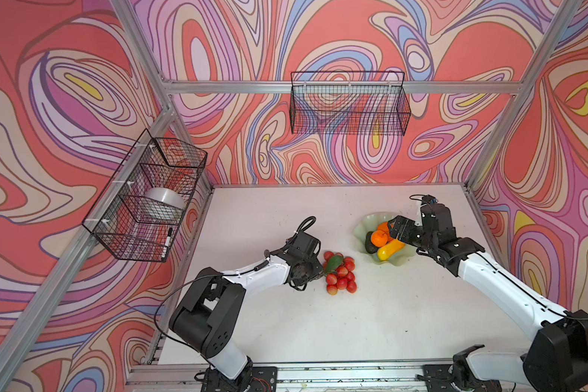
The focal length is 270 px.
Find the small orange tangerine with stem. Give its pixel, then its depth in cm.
(379, 239), 96.2 cm
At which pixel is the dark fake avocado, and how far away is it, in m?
(370, 248), 0.977 m
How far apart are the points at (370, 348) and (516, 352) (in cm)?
38.7
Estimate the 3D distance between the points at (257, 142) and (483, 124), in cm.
89.5
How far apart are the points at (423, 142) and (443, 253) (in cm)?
65.8
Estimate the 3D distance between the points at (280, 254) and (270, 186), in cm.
66.4
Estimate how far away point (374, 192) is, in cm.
127.6
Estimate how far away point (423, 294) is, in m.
0.916
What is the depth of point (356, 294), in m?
0.913
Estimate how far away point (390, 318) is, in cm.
86.5
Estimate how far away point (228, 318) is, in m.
0.466
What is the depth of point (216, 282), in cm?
50.7
